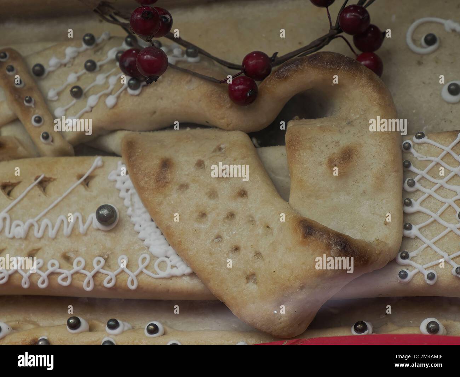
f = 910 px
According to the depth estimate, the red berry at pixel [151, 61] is 29.4cm from the camera.
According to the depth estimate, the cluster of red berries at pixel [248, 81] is 31.1cm from the camera.
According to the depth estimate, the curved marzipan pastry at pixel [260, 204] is 30.2cm from the camera.
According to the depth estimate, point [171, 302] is 32.4cm from the camera.
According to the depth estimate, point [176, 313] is 32.1cm from the camera.
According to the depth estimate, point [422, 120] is 33.2cm from the camera.
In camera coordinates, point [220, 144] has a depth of 31.7cm.
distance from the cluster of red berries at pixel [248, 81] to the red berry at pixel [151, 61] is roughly 3.6cm
